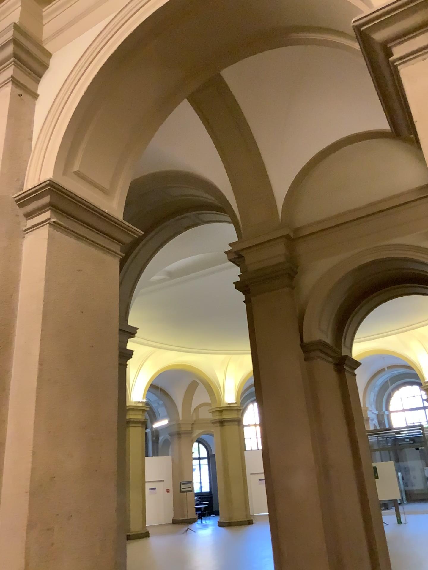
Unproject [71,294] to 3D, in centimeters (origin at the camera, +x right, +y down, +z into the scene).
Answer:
(-74, 8, 249)

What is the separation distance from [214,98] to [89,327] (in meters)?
1.60

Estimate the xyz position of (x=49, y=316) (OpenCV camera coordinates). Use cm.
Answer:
(-80, 18, 231)

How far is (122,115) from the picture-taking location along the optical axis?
287cm

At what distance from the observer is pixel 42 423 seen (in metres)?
2.10

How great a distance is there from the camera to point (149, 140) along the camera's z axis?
10.2 ft

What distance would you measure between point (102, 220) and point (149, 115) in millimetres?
755

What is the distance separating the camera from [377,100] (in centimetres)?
215

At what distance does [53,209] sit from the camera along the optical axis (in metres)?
2.49

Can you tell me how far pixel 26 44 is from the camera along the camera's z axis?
289cm

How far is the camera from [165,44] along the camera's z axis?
8.82 feet

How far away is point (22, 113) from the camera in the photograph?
2.79 meters

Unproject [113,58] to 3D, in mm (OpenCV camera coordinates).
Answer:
(-547, -1220, 2619)

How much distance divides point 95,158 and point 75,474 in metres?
1.73

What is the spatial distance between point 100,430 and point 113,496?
0.32 meters

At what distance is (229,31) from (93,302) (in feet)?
5.57

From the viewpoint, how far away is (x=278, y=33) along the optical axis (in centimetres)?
262

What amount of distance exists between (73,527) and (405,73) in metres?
2.28
